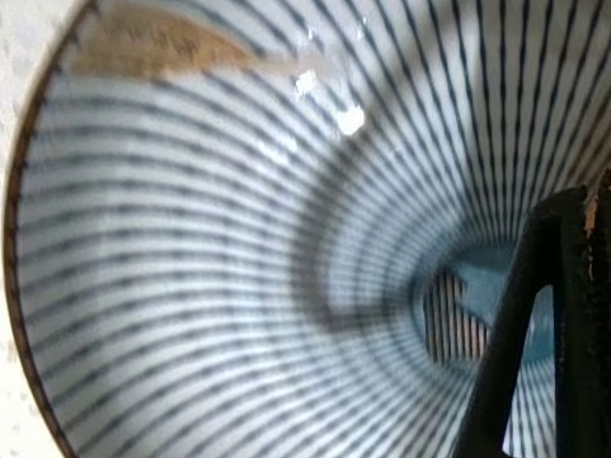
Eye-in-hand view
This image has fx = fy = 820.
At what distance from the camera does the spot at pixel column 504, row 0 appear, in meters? approx. 0.141 m
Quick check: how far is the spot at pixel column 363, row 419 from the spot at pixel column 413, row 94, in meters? approx. 0.073 m
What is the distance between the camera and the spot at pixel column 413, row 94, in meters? approx. 0.154 m
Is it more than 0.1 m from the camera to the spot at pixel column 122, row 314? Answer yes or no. yes
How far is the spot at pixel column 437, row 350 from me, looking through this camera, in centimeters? approx. 17.3 cm
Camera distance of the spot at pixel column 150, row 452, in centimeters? approx. 18.2 cm
